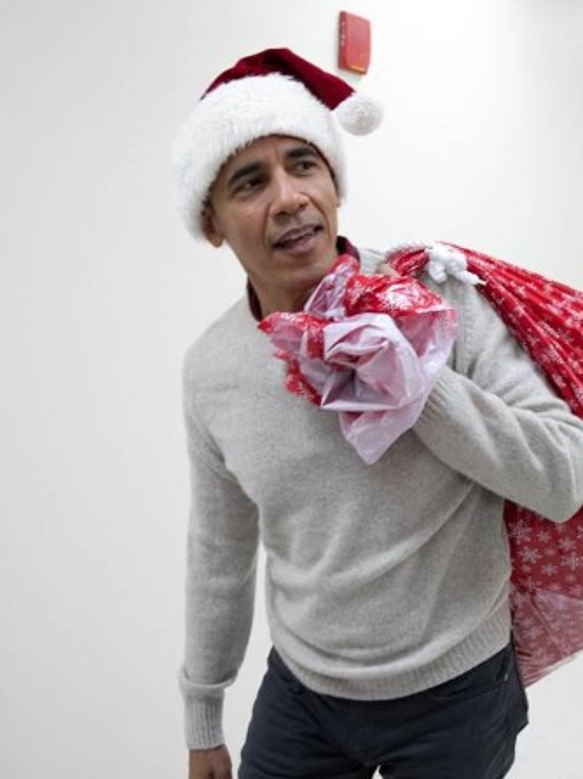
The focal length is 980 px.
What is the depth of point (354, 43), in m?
2.542
